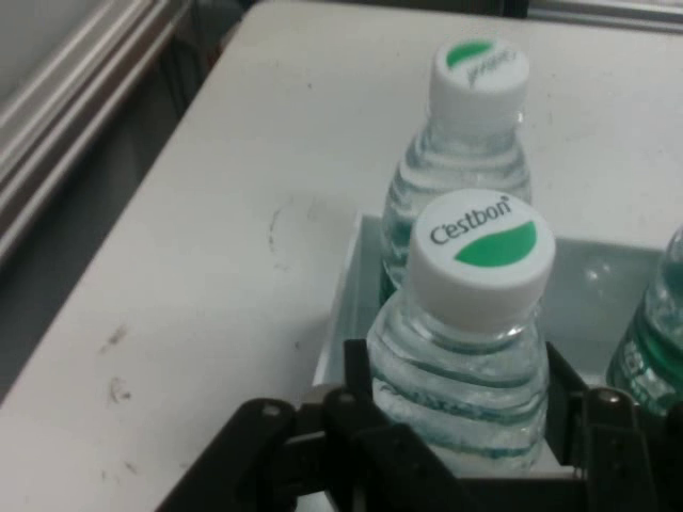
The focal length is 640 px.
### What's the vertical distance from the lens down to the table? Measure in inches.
approximately 12.2 inches

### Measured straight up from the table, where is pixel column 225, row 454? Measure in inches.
approximately 8.0 inches

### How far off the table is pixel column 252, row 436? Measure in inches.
approximately 7.8 inches

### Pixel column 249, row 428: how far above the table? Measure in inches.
approximately 7.8 inches

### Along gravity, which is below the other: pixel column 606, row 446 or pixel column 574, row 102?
pixel column 574, row 102

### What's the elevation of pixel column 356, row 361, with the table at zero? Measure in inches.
approximately 6.8 inches

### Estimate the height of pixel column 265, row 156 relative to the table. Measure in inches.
approximately 0.0 inches

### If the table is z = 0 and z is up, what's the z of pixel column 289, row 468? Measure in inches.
approximately 7.3 inches

